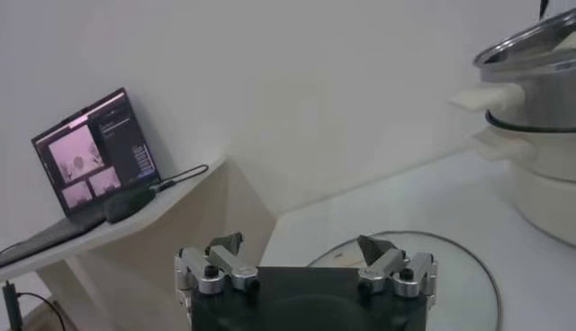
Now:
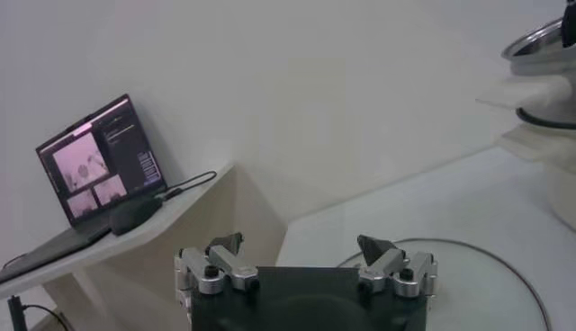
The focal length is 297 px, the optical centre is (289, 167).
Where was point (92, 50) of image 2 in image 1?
[88, 44]
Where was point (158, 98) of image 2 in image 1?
[153, 93]
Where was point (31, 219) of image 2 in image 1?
[26, 209]
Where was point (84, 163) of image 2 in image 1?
[79, 155]
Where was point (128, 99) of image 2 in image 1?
[124, 92]
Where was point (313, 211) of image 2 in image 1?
[302, 206]
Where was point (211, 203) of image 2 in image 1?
[203, 196]
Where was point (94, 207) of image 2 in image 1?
[89, 198]
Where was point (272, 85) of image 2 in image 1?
[264, 83]
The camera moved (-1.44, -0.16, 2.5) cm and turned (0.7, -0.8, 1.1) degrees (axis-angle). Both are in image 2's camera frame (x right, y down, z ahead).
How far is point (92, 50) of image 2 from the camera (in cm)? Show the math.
Match in image 1: (88, 44)
Lens distortion: small
With the camera's turn undone = (88, 44) rotated by (-0.7, 0.8, -1.1) degrees = (93, 53)
Shift in y = 53 - 50 = 3 px, too small to triangulate
Estimated depth ≈ 72.0 cm
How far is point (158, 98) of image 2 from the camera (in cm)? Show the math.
Match in image 1: (153, 93)
Lens distortion: small
With the camera's turn undone = (153, 93) rotated by (-0.7, 0.8, -1.1) degrees = (157, 100)
Shift in y = 100 - 98 = 2 px, too small to triangulate
Estimated depth ≈ 72.3 cm
